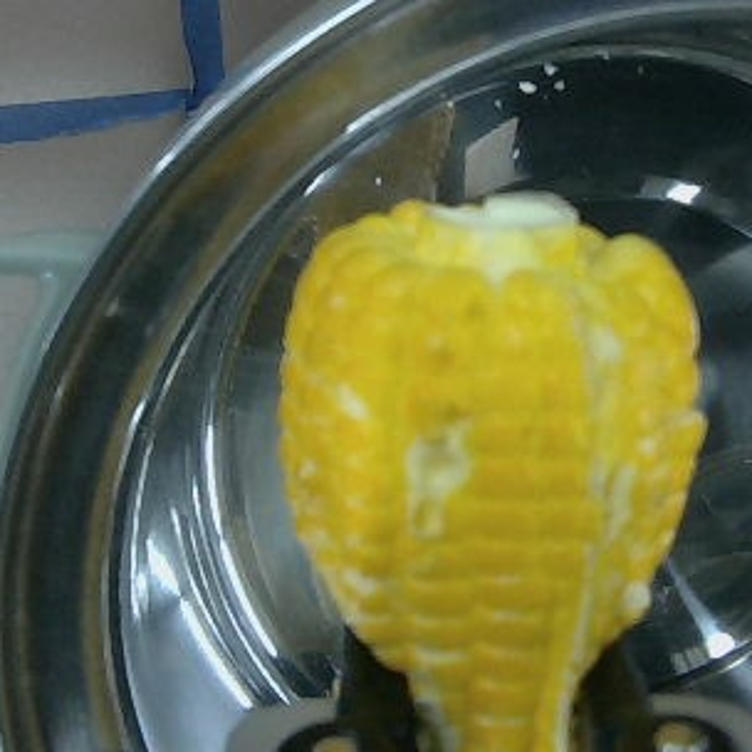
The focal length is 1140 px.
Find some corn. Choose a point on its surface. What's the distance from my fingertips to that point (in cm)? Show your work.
Where the fingertips would meet: at (471, 652), depth ≈ 16.0 cm
Corn: at (493, 429), depth ≈ 13.5 cm
Ahead = object depth - fingertip depth = 13.5 - 16.0 = -2.5 cm
Right of the fingertips ≈ 0.1 cm
Down from the fingertips ≈ -3.6 cm
Straight-line distance = √(ahead² + right² + down²) = √((-2.5)² + 0.1² + (-3.6)²) = 4.4 cm
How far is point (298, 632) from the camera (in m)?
0.25
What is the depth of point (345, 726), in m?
0.13
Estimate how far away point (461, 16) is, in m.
0.17
